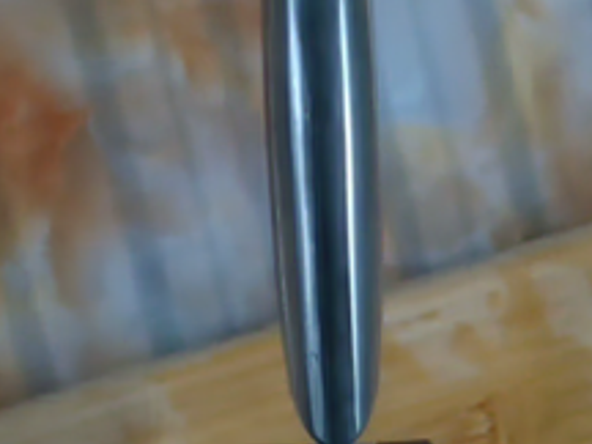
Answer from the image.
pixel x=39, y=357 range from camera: 38.8 cm.
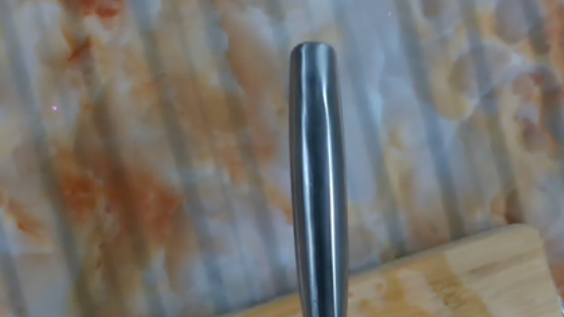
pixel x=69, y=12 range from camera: 39.3 cm.
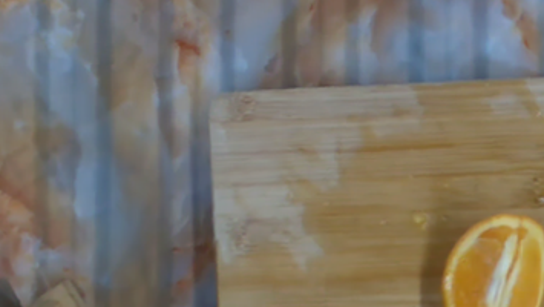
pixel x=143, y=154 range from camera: 44.7 cm.
